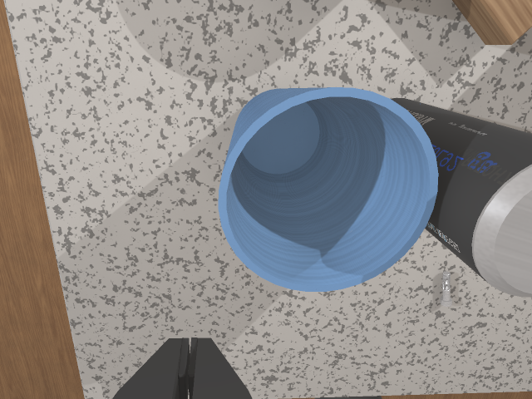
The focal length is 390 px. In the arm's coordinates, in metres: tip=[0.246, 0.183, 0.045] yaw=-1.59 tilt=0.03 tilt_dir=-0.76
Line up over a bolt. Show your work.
Bolt: pixel (445, 290)
Where the gripper would land: (200, 200)
Error right in the picture ≈ 0.179 m
Error up in the picture ≈ -0.072 m
Picture right, in the arm's axes = (cos(yaw), sin(yaw)) = (cos(-1.59), sin(-1.59)) = (-0.019, -1.000)
Picture up, in the arm's axes = (-sin(yaw), cos(yaw)) = (1.000, -0.019)
Move = error right × picture right + error up × picture up = 0.179 × (-0.019, -1.000) + (-0.072) × (1.000, -0.019) = (-0.075, -0.178) m
New position = tip + move = (0.246, 0.183) + (-0.075, -0.178) = (0.171, 0.005) m
Length of the move = √((-0.075)² + (-0.178)²) = 0.193 m
Already lined up (within 0.02 m)? 0.193 ≥ 0.02, so no
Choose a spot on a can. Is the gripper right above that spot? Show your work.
Can: pixel (500, 200)
Where the gripper would land: (200, 200)
Error right in the picture ≈ 0.099 m
Error up in the picture ≈ 0.052 m
Picture right, in the arm's axes = (cos(yaw), sin(yaw)) = (cos(-1.59), sin(-1.59)) = (-0.019, -1.000)
Picture up, in the arm's axes = (-sin(yaw), cos(yaw)) = (1.000, -0.019)
Move = error right × picture right + error up × picture up = 0.099 × (-0.019, -1.000) + 0.052 × (1.000, -0.019) = (0.050, -0.100) m
New position = tip + move = (0.246, 0.183) + (0.050, -0.100) = (0.296, 0.083) m
Length of the move = √(0.050² + (-0.100)²) = 0.112 m
Lined up (within 0.02 m)? 0.112 ≥ 0.02, so no
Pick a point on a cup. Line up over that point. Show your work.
Cup: pixel (325, 186)
Where the gripper would land: (200, 200)
Error right in the picture ≈ 0.072 m
Error up in the picture ≈ 0.024 m
Picture right, in the arm's axes = (cos(yaw), sin(yaw)) = (cos(-1.59), sin(-1.59)) = (-0.019, -1.000)
Picture up, in the arm's axes = (-sin(yaw), cos(yaw)) = (1.000, -0.019)
Move = error right × picture right + error up × picture up = 0.072 × (-0.019, -1.000) + 0.024 × (1.000, -0.019) = (0.023, -0.072) m
New position = tip + move = (0.246, 0.183) + (0.023, -0.072) = (0.269, 0.111) m
Length of the move = √(0.023² + (-0.072)²) = 0.076 m
Already lined up (within 0.02 m)? 0.076 ≥ 0.02, so no
